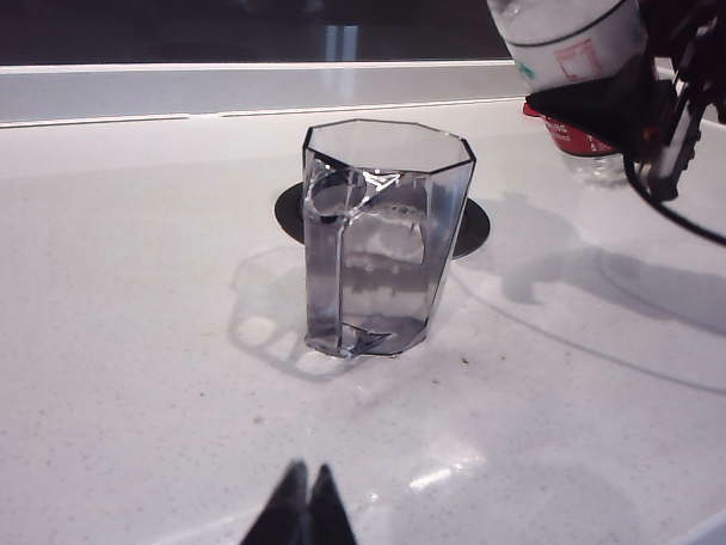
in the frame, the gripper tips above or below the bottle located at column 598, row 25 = below
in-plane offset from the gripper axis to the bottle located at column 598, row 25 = right by 0.122 meters / up by 0.053 meters
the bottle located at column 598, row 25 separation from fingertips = 0.264 meters
